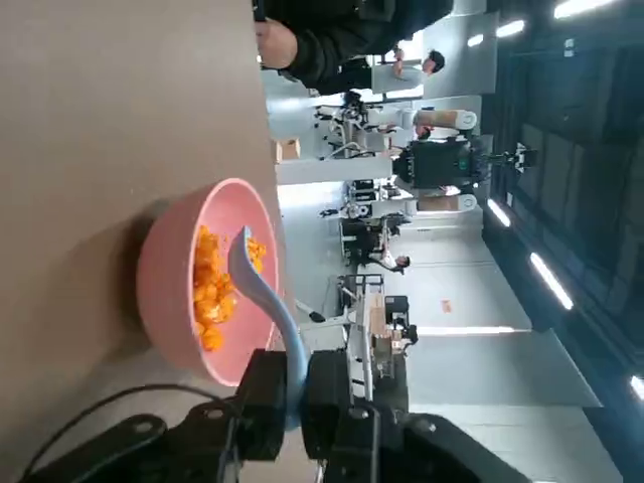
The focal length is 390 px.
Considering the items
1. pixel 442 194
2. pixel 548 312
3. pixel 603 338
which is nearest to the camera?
pixel 442 194

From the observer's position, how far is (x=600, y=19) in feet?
15.35

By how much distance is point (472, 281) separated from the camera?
7377 mm

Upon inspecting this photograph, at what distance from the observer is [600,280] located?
189.05 inches

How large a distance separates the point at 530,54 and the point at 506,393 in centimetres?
530.3

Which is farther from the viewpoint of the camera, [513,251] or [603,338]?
[513,251]

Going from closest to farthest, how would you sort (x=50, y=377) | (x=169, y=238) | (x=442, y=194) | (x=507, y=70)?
(x=50, y=377) < (x=169, y=238) < (x=442, y=194) < (x=507, y=70)

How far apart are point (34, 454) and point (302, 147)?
13.657 feet

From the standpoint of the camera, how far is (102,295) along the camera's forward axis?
0.21 metres

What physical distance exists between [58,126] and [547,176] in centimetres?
711.5

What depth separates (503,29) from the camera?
236.33 inches

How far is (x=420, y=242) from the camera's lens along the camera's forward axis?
847.8 cm

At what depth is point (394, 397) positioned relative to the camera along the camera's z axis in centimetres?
263.4

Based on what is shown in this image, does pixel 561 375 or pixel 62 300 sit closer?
pixel 62 300

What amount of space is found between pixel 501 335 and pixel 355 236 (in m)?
2.91

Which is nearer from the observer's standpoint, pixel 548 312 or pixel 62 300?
pixel 62 300

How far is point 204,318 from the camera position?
265mm

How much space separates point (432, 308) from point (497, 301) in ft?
3.87

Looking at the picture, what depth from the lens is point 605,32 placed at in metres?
4.59

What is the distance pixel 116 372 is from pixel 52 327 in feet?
0.17

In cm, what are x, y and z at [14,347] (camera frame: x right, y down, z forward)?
(-12.6, 4.2, 15.7)

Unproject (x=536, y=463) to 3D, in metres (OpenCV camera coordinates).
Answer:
(2.392, 2.462, 4.357)

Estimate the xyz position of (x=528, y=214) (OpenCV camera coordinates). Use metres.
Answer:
(3.566, -0.540, 6.780)
